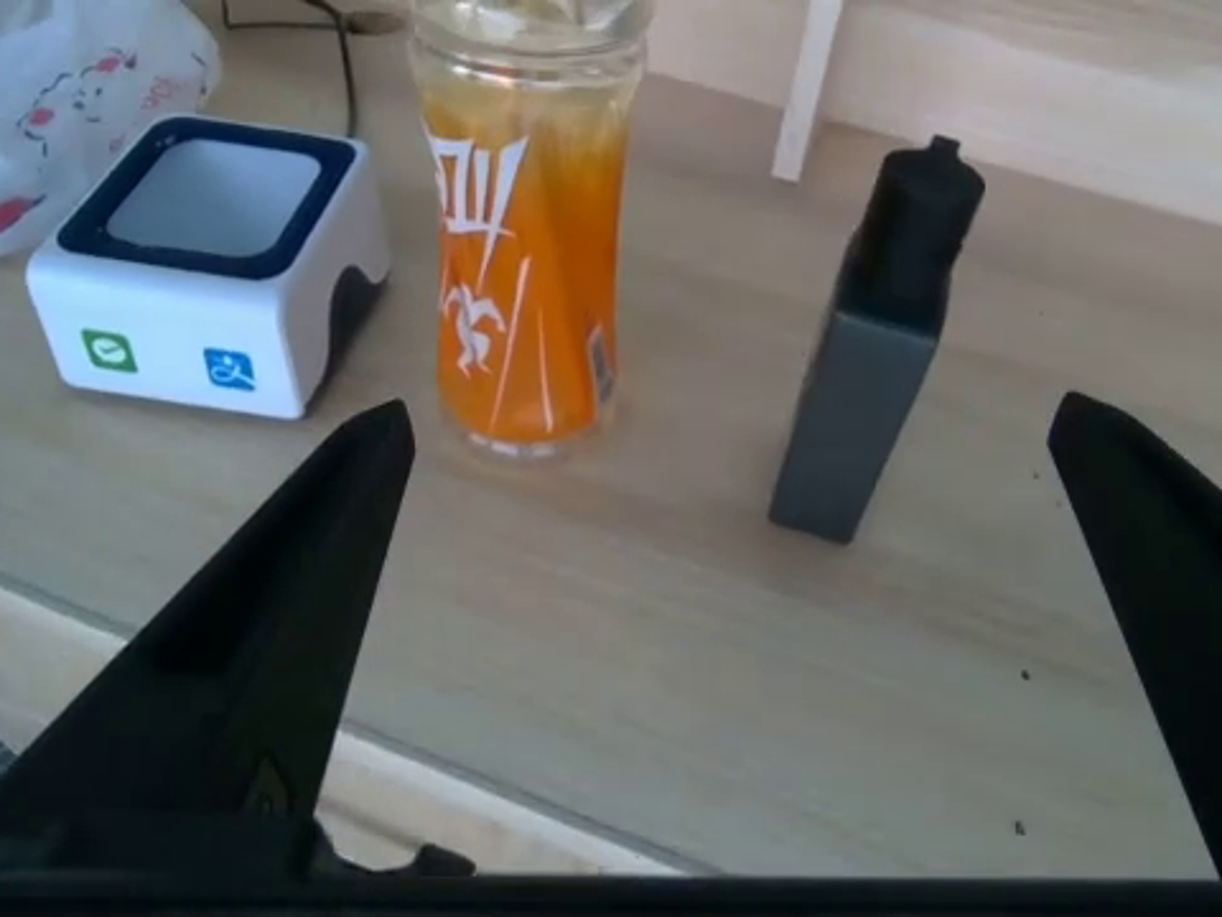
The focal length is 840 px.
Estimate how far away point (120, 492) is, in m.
0.315
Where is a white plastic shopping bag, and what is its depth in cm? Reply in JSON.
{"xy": [19, 115], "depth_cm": 38.3}
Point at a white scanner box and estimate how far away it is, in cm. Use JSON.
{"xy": [197, 268], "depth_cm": 30.5}
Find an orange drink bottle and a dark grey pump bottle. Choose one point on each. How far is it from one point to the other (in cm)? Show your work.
Orange drink bottle: at (523, 230), depth ~ 25.1 cm
Dark grey pump bottle: at (874, 345), depth ~ 24.4 cm
Offset across the image ~ 10.9 cm
Depth offset = 25.1 - 24.4 = 0.7 cm
Total distance = sqrt(offset across the image**2 + depth offset**2) = sqrt(10.9**2 + 0.7**2) = 10.9 cm
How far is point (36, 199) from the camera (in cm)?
39.4
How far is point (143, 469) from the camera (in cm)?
32.3
